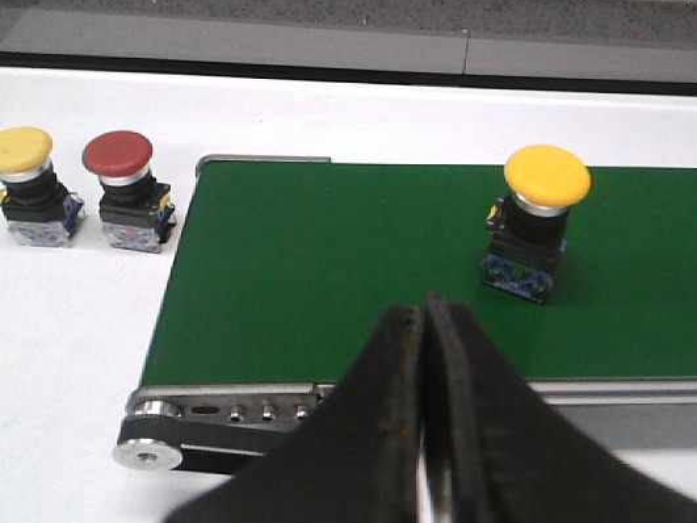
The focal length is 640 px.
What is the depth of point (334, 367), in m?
0.296
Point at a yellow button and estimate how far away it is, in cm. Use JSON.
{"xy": [546, 175], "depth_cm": 29.2}
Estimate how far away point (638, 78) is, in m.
0.591
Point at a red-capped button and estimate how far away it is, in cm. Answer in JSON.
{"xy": [118, 154], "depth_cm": 38.0}
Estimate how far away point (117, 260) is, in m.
0.418
